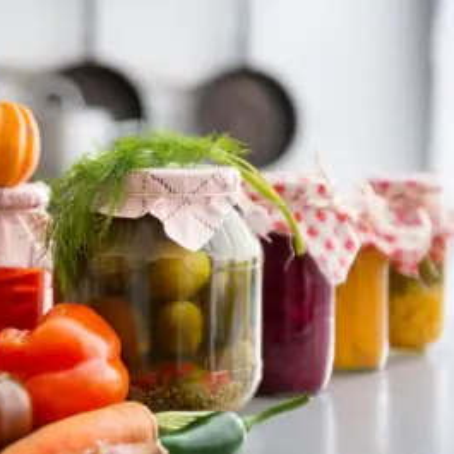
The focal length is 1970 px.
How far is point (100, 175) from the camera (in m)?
1.280
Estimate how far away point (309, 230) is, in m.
1.392
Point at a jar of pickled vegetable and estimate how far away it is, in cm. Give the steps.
Position in the image: (180, 286)
Endpoints: (167, 168), (196, 410)
Apparent size = sqrt((196 - 167)^2 + (410 - 168)^2) = 244 px
True size: about 15.7 cm
Distance from the camera = focal length * true size / apparent size = 1970 * 15.7 / 244 = 126.8 cm
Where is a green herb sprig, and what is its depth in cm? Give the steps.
Position in the image: (110, 189)
Endpoints: (52, 216), (247, 151)
Apparent size = sqrt((247 - 52)^2 + (216 - 151)^2) = 206 px
True size: about 13.5 cm
Distance from the camera = focal length * true size / apparent size = 1970 * 13.5 / 206 = 129.1 cm
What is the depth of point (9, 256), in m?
1.345
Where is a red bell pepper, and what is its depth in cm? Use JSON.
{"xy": [59, 362], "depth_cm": 117.4}
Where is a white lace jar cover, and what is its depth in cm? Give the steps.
Position in the image: (189, 203)
Endpoints: (100, 206), (266, 213)
Apparent size = sqrt((266 - 100)^2 + (213 - 206)^2) = 166 px
True size: about 10.7 cm
Distance from the camera = focal length * true size / apparent size = 1970 * 10.7 / 166 = 127.0 cm
